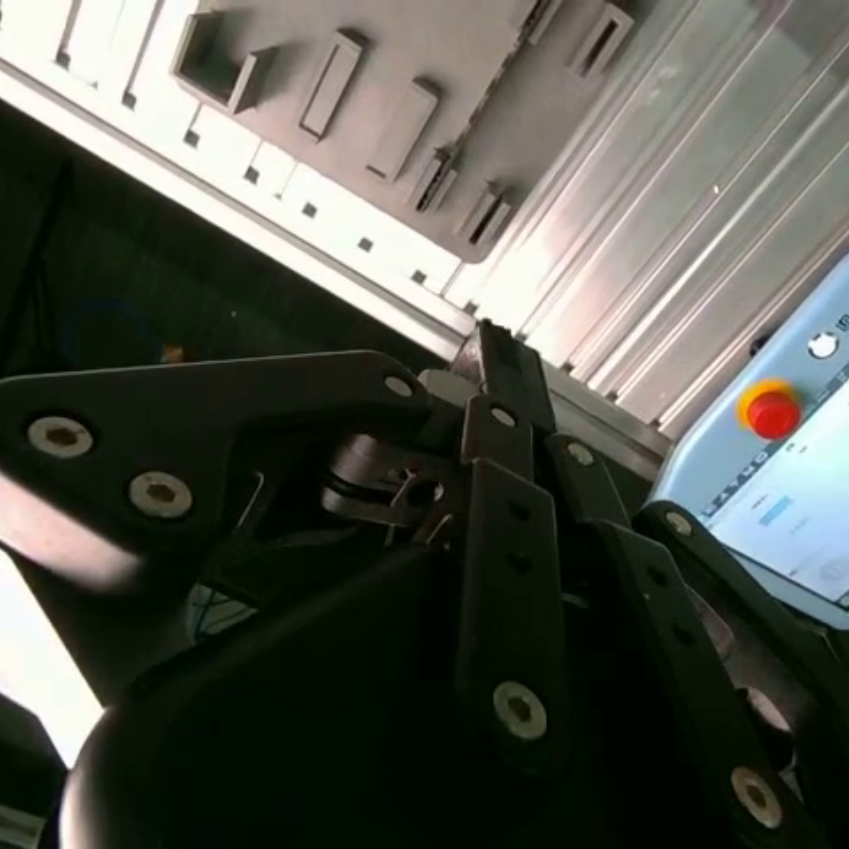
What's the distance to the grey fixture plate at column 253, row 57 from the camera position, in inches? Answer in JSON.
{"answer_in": 13.8}
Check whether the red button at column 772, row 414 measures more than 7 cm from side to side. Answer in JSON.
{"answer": false}
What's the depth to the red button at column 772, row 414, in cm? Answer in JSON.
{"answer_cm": 42.7}
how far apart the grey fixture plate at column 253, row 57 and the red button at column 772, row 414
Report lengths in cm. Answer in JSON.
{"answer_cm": 35.5}
